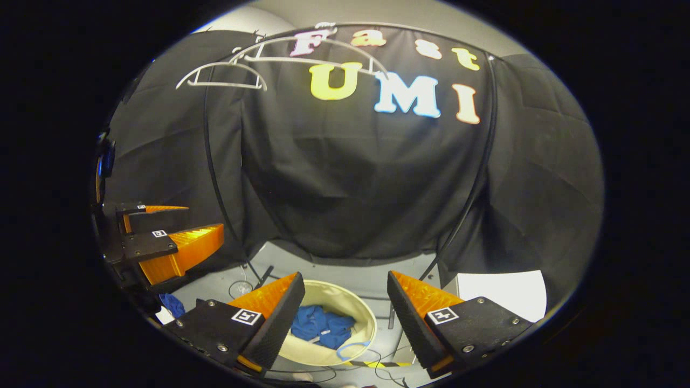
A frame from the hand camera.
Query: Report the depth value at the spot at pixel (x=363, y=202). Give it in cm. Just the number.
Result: 91.6
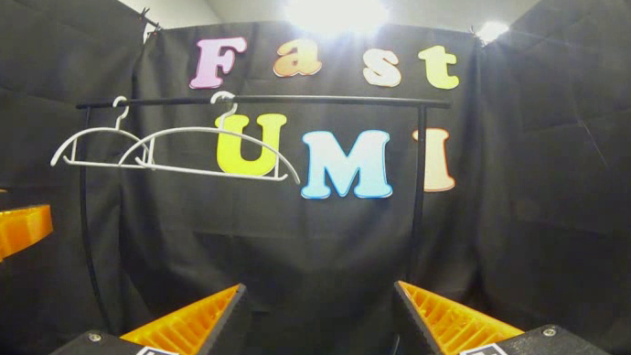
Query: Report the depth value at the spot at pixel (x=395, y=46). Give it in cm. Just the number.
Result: 124.5
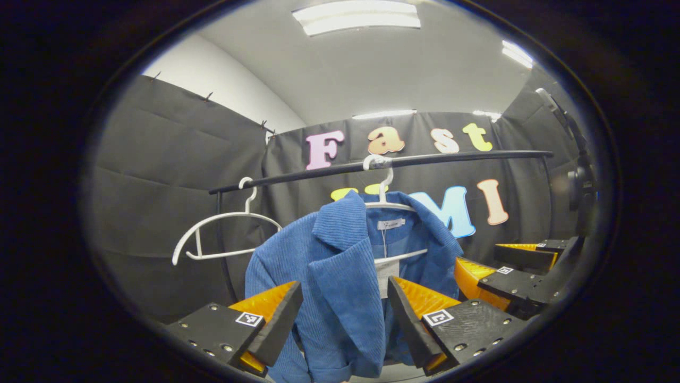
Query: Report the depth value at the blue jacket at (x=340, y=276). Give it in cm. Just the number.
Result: 18.1
